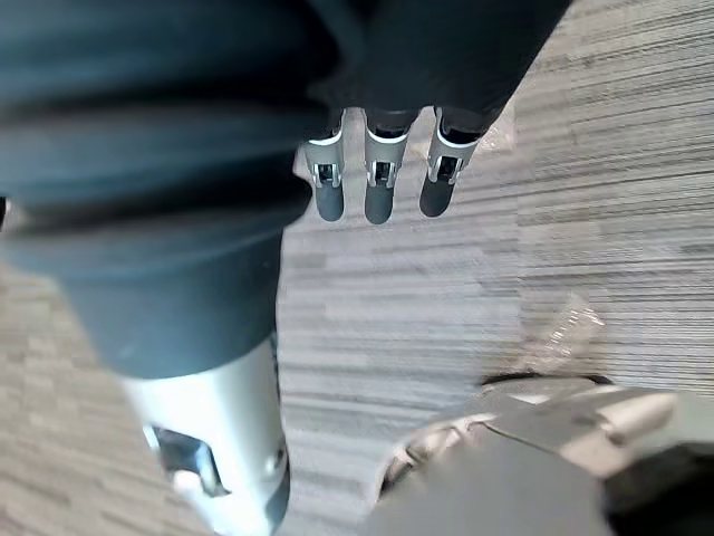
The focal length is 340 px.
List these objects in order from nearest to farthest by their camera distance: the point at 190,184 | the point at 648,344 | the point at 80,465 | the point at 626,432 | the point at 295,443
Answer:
the point at 190,184 < the point at 626,432 < the point at 648,344 < the point at 295,443 < the point at 80,465

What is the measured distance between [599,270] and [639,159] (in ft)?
0.578

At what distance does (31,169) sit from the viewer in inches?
1.70

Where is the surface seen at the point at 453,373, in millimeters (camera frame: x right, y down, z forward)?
(185, 162, 591)

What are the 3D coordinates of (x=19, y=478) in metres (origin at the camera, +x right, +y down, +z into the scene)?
(-1.125, 0.676, 1.121)

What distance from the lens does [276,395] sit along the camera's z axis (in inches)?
3.42

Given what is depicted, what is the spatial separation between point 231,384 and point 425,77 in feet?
0.250

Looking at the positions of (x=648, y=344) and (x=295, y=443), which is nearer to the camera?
(x=648, y=344)

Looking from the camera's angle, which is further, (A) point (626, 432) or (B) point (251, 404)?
(A) point (626, 432)

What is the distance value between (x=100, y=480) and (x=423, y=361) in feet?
3.321

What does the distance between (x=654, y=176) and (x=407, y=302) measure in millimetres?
417

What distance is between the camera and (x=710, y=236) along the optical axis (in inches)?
18.67

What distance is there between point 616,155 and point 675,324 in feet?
0.872

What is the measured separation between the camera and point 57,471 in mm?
1041

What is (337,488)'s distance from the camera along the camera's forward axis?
2.192ft

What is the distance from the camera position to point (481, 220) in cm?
58.5

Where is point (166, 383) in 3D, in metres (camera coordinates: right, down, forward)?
(-0.036, 0.020, 0.067)

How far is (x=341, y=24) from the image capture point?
0.177ft

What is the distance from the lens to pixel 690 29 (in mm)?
469

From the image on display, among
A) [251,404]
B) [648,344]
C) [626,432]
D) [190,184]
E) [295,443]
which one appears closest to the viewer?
[190,184]

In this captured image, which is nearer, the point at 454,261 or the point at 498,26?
the point at 498,26

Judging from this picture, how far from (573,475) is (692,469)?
3.16 inches

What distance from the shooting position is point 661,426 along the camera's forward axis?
24.9 centimetres
